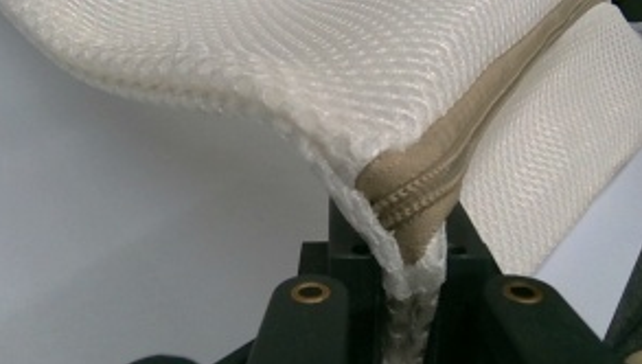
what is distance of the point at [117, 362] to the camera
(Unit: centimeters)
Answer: Approx. 11.1 cm
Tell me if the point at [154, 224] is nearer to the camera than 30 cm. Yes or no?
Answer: Yes
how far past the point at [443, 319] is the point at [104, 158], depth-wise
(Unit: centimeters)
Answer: Approx. 6.4 cm
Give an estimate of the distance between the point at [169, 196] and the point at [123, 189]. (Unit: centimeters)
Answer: Approx. 1.2 cm
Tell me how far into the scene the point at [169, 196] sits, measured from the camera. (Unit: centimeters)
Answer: Approx. 13.7 cm
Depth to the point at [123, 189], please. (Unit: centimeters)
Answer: Approx. 13.4 cm
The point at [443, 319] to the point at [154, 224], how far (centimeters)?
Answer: Approx. 8.7 cm
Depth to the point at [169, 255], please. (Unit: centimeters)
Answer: Approx. 12.8 cm
